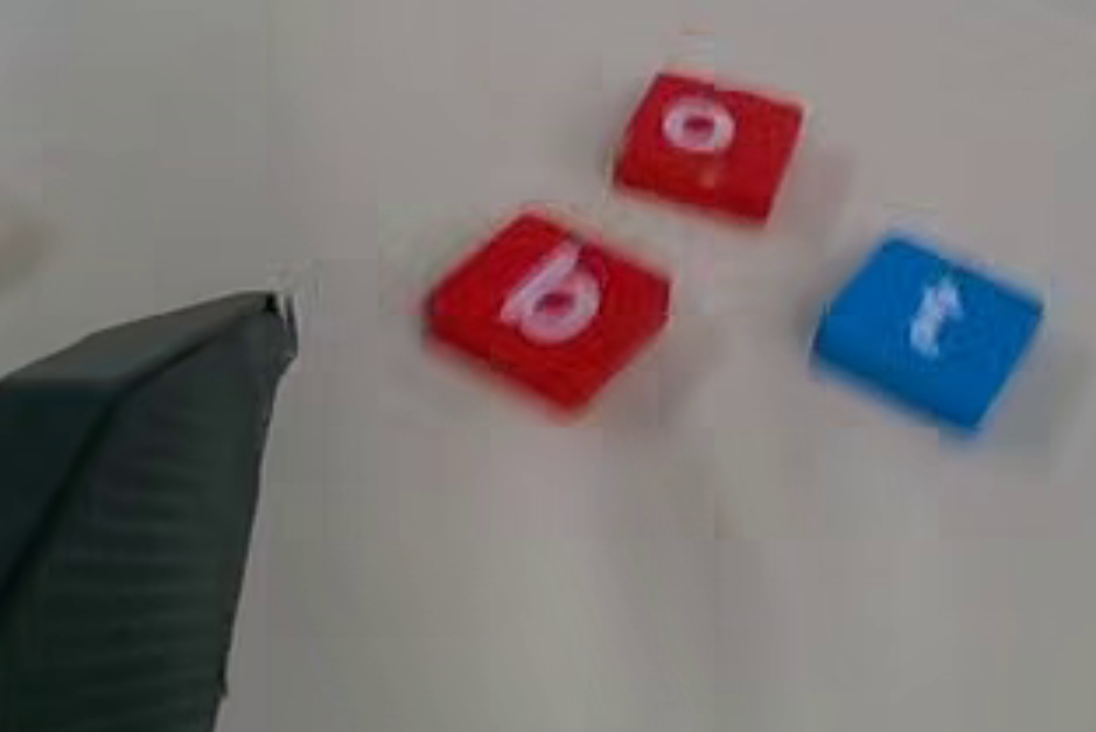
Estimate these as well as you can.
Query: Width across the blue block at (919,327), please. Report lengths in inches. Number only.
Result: 1.3
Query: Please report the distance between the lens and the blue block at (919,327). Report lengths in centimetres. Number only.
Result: 24.7
